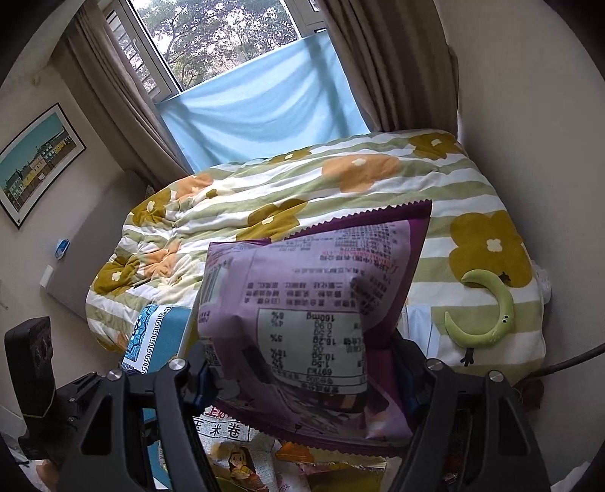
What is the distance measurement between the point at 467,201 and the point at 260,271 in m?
0.740

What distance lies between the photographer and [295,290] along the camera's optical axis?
71mm

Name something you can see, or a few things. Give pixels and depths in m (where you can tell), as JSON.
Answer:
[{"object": "purple snack bag", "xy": [314, 299], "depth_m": 0.068}, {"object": "green crescent toy", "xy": [504, 304]}]

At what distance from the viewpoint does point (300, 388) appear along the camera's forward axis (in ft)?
0.229

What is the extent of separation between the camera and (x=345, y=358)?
0.062m

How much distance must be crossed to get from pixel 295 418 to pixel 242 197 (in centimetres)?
101.8

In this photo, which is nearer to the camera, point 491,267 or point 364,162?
point 491,267

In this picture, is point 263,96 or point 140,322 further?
point 263,96

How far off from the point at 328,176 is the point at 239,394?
33.25 inches

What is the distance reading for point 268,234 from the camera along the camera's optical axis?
30.79 inches

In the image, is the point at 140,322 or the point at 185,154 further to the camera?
the point at 185,154

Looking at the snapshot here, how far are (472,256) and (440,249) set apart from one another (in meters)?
0.094

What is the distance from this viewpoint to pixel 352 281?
68 millimetres

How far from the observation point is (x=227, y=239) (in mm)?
889

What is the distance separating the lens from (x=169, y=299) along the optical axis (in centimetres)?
81.3

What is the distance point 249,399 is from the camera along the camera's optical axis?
83 mm

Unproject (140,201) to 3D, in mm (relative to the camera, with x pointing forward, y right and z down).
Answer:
(1355, -1206, -408)

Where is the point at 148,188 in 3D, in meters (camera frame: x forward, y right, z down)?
(1.437, -1.198, -0.531)
